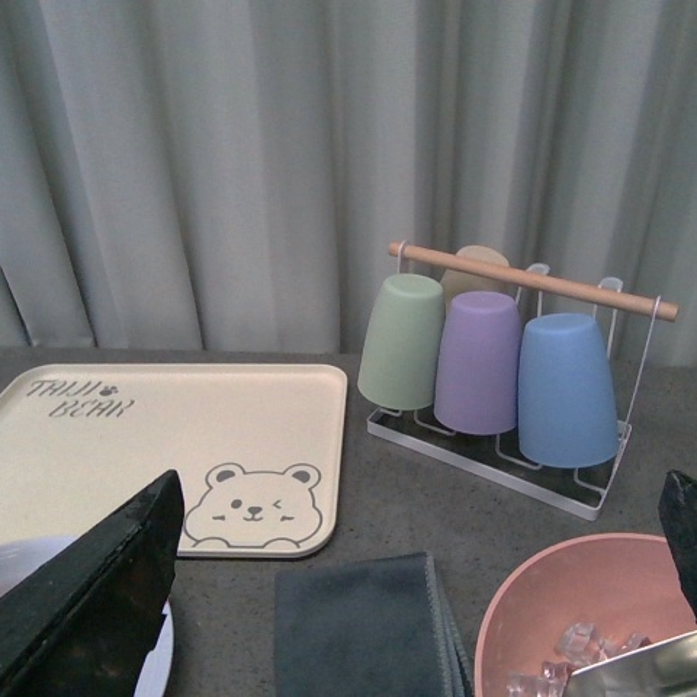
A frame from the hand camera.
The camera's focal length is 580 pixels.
Horizontal alignment with the pink bowl at (580, 612) requires moving which way, left or right?
Right.
Given the gripper's current pointing direction, how far ahead of the fingertips is the pink bowl at (580, 612)?
147mm.
